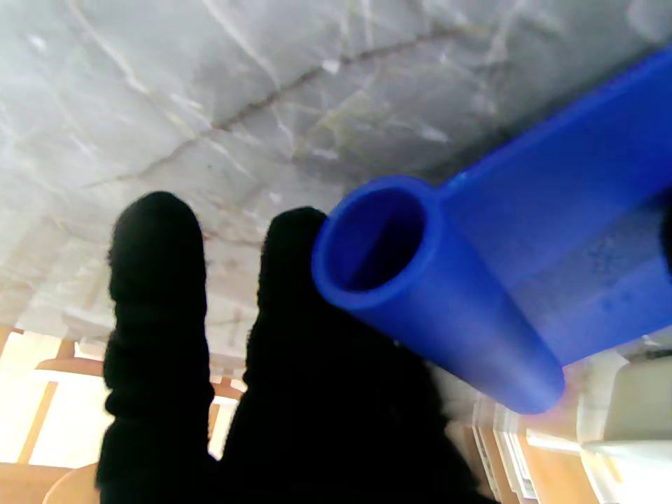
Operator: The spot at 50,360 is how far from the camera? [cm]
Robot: 28.0cm
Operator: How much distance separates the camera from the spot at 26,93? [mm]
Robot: 82mm
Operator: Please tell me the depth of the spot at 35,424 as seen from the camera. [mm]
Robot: 260mm
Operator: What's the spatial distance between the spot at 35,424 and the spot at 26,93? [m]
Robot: 0.269m
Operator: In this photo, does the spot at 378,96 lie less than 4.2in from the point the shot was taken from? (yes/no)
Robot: yes
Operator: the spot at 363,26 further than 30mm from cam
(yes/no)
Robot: yes
